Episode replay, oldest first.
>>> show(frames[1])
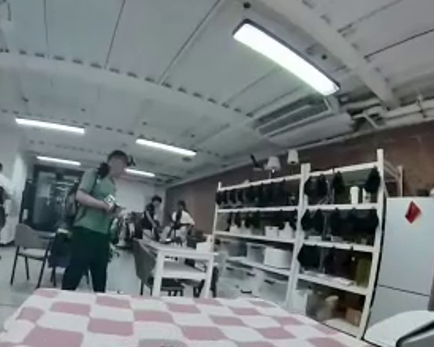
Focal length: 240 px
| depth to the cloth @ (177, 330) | 1.3 feet |
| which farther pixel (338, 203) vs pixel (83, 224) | pixel (338, 203) |
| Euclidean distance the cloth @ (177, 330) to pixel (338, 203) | 9.8 feet |
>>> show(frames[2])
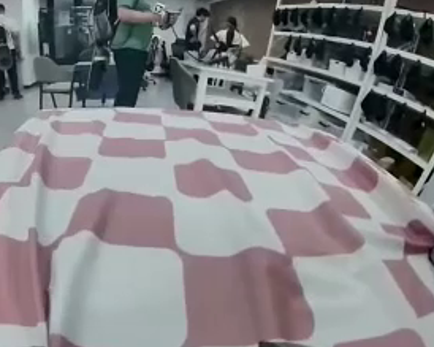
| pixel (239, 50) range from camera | 13.5 feet |
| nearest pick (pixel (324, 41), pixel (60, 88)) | pixel (60, 88) |
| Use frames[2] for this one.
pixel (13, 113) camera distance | 8.8 feet |
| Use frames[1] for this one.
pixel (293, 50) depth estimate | 6.8 feet |
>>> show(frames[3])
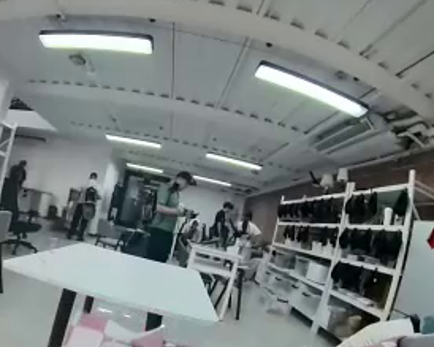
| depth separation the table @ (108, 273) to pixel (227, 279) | 6.7 feet |
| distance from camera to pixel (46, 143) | 15.3 feet |
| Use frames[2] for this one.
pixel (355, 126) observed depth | 8.9 feet |
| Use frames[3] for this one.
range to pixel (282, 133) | 14.0 feet |
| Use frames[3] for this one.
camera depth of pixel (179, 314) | 1.9 feet |
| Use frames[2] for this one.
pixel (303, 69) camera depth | 11.3 feet |
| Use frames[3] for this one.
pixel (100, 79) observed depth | 11.5 feet |
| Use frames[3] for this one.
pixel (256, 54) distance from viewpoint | 8.8 feet |
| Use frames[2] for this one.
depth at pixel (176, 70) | 6.1 feet |
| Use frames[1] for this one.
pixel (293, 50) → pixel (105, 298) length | 7.6 feet |
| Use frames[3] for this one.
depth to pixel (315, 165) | 17.9 feet |
